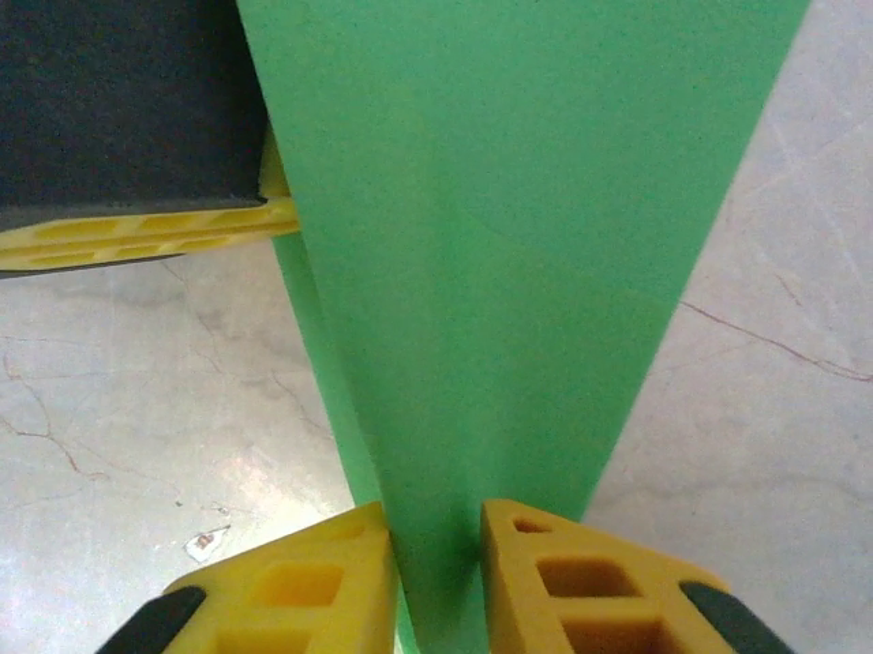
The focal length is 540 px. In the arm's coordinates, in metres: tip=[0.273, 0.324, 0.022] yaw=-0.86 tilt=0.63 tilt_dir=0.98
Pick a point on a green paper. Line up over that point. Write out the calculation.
Green paper: at (510, 169)
Going straight down, the gripper lands at: (438, 530)
Error right in the picture ≈ 0.014 m
Error up in the picture ≈ 0.063 m
Picture right, in the arm's axes = (cos(yaw), sin(yaw)) = (cos(-0.86), sin(-0.86)) = (0.652, -0.758)
Picture up, in the arm's axes = (-sin(yaw), cos(yaw)) = (0.758, 0.652)
Move = error right × picture right + error up × picture up = 0.014 × (0.652, -0.758) + 0.063 × (0.758, 0.652) = (0.057, 0.030) m
Goal = tip + move = (0.273, 0.324) + (0.057, 0.030) = (0.330, 0.354) m
Length of the move = √(0.057² + 0.030²) = 0.064 m
Lined up before the move (within 0.02 m)? 0.064 ≥ 0.02, so no
